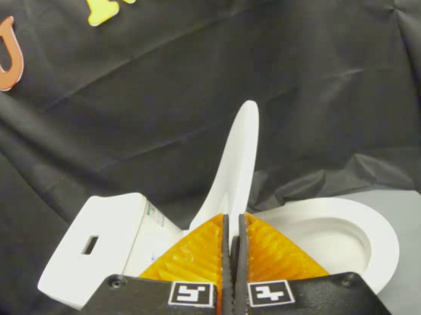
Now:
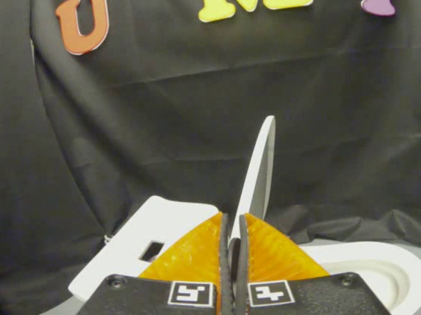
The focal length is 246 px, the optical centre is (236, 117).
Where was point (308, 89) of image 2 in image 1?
[212, 58]
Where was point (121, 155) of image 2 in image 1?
[78, 168]
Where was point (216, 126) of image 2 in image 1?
[142, 117]
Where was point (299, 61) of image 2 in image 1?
[193, 35]
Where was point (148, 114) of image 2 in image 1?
[83, 124]
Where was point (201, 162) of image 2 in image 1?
[145, 155]
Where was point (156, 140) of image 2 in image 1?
[99, 146]
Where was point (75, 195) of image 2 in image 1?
[56, 218]
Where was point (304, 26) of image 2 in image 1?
[188, 0]
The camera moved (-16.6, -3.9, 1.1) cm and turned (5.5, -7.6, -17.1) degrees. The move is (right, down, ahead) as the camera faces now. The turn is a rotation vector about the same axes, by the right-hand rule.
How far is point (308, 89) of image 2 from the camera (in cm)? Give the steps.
Same point in image 1: (212, 58)
Lens distortion: too large to triangulate
Depth ~ 82.6 cm
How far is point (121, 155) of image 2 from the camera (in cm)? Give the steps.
Same point in image 1: (78, 168)
Lens distortion: too large to triangulate
Depth ~ 107.6 cm
